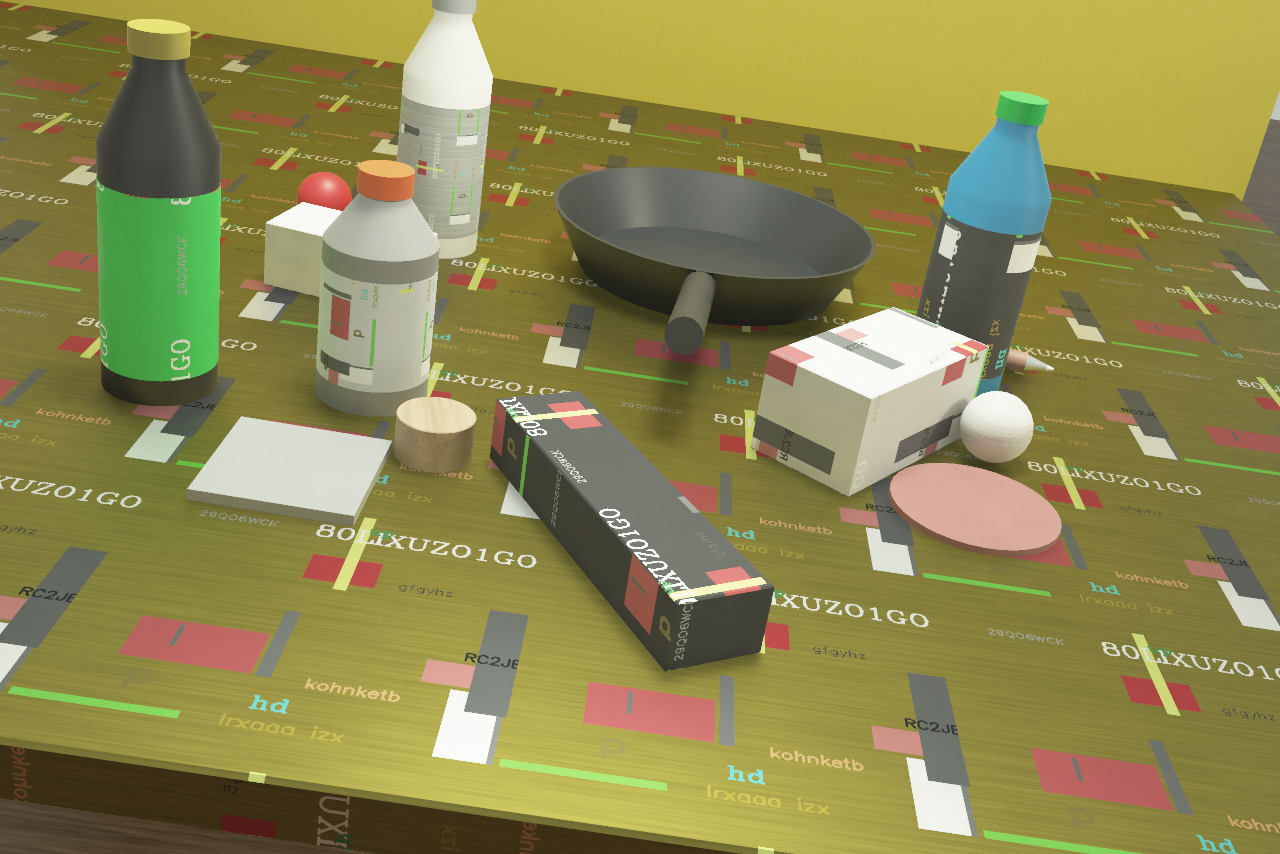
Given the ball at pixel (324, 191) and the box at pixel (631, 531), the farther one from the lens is the ball.
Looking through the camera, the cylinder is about 75cm away.
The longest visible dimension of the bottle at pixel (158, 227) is 20cm.
